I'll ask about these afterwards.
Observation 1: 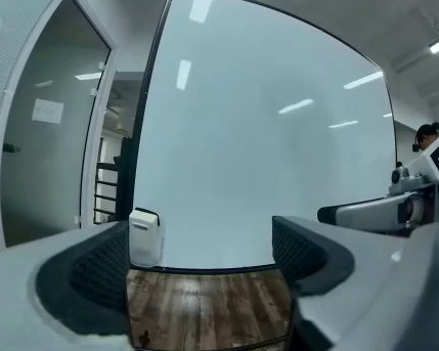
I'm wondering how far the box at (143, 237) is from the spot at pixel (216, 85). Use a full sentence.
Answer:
The spot at pixel (216, 85) and the box at (143, 237) sit about 38.0 cm from each other.
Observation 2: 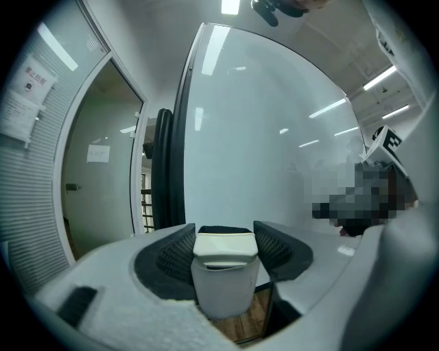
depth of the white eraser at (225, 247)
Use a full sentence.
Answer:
The camera sees the white eraser at (225, 247) at a depth of 6.5 cm.
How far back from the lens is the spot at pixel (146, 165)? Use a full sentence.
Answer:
Along the camera's viewing axis, the spot at pixel (146, 165) is 292.8 cm out.
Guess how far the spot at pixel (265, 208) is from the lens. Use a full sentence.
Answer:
The photo places the spot at pixel (265, 208) at a depth of 14.8 cm.
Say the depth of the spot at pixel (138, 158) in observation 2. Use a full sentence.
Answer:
The photo places the spot at pixel (138, 158) in observation 2 at a depth of 122.0 cm.
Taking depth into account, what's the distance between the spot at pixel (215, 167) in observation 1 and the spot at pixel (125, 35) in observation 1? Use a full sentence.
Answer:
The actual distance between the spot at pixel (215, 167) in observation 1 and the spot at pixel (125, 35) in observation 1 is close to 217.1 cm.
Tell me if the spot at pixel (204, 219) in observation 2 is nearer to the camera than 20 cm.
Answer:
Yes.
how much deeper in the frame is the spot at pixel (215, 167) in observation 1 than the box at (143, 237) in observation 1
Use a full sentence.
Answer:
The range offset of the spot at pixel (215, 167) in observation 1 beyond the box at (143, 237) in observation 1 is 9.0 cm.
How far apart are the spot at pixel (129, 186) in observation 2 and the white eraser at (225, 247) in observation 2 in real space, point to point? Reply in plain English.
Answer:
Straight-line distance, the spot at pixel (129, 186) in observation 2 to the white eraser at (225, 247) in observation 2: 162.5 cm.
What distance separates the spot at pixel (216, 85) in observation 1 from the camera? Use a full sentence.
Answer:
The spot at pixel (216, 85) in observation 1 appears at a camera distance of 34.2 cm.
